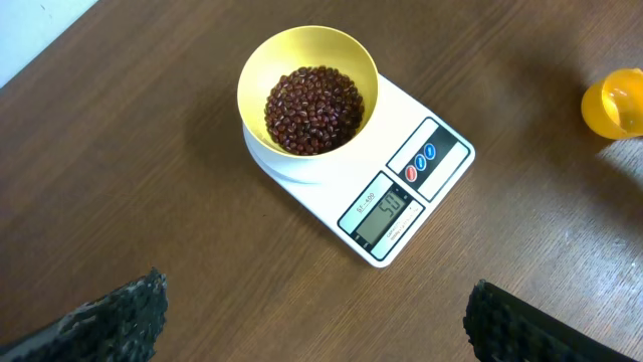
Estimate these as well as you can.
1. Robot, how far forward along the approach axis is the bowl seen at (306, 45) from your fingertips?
Approximately 25.2 cm.
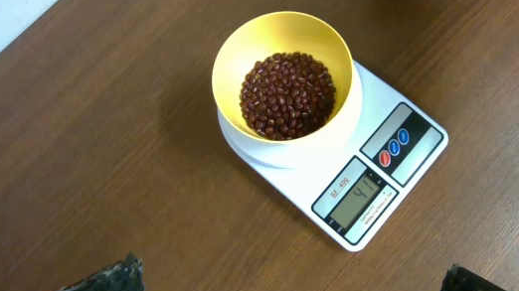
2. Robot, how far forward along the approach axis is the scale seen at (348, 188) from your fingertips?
Approximately 19.8 cm.
